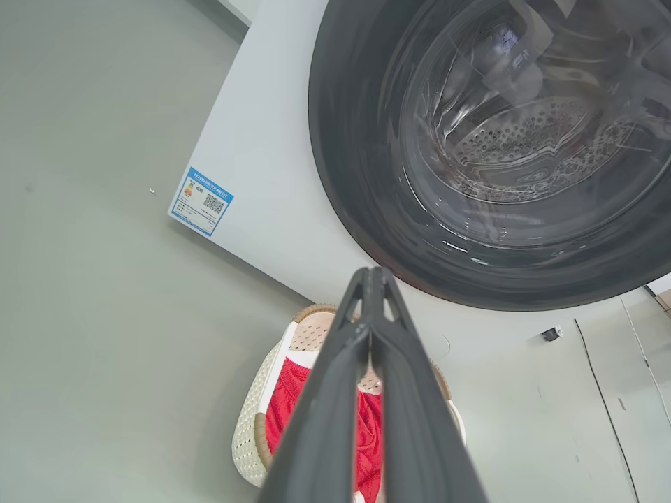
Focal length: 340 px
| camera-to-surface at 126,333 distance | 18.2 in. |
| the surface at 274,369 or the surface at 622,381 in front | The surface at 274,369. |
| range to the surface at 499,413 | 32.9 in. |
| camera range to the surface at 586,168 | 15.6 in. |
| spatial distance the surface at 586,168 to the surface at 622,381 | 68.0 in. |
